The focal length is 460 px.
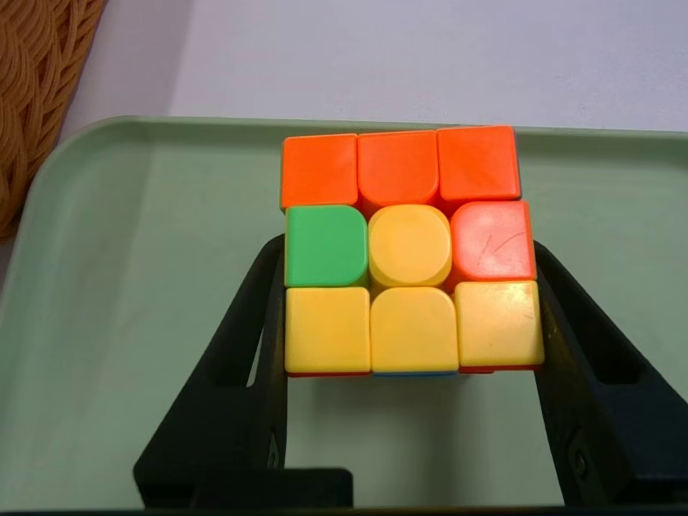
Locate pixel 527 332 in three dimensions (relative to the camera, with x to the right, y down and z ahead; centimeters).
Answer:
(4.1, 1.7, 10.1)

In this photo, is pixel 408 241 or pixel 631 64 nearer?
pixel 408 241

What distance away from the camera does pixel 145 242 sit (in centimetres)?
18.1

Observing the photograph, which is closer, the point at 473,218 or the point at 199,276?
the point at 473,218

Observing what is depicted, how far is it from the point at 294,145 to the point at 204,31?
0.403 feet

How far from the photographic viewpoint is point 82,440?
16.5cm

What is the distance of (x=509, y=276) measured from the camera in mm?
104

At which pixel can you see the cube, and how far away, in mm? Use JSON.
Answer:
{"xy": [411, 245], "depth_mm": 107}

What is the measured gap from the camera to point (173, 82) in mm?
202

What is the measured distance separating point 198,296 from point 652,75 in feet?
0.629

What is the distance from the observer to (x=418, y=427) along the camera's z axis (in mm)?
150

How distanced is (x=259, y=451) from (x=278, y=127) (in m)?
0.128

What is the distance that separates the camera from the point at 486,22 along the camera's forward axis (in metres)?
0.187

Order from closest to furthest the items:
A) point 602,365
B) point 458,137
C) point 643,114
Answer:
point 602,365 → point 458,137 → point 643,114

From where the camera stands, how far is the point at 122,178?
7.47 inches

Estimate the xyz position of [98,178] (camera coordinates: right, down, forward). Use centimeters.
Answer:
(-9.8, -3.2, 19.0)

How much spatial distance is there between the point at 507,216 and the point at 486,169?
1.2 centimetres

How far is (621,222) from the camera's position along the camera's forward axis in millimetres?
157
